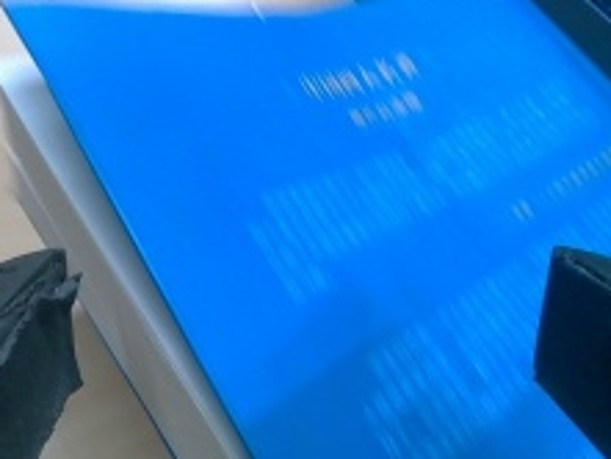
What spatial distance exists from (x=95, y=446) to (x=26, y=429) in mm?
114

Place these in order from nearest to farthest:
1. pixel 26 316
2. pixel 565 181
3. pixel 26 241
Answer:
1. pixel 26 316
2. pixel 565 181
3. pixel 26 241

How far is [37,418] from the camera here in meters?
0.078

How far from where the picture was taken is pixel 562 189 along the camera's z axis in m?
0.174

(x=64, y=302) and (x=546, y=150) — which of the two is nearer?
(x=64, y=302)

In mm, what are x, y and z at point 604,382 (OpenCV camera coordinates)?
(40, 21, 85)

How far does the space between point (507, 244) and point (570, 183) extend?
3.5 centimetres

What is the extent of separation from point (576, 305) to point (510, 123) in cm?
10.0

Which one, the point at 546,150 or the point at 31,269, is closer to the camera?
the point at 31,269

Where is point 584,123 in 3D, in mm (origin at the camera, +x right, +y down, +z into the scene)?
(83, -32, 191)

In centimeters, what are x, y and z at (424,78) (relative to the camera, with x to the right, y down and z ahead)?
(3.3, -4.3, 17.5)

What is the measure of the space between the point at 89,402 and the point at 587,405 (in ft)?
0.488

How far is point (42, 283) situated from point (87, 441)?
0.381 feet

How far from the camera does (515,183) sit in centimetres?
16.7

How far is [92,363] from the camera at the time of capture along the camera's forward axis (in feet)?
0.629

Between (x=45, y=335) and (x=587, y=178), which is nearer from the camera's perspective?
(x=45, y=335)

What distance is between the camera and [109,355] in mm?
196

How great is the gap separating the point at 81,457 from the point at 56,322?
0.111m

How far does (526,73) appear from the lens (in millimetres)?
194

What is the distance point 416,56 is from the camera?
0.587ft

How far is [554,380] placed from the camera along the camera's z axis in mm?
95

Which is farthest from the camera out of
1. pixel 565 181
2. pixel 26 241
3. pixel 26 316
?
pixel 26 241

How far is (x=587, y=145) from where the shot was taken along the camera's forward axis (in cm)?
18.7
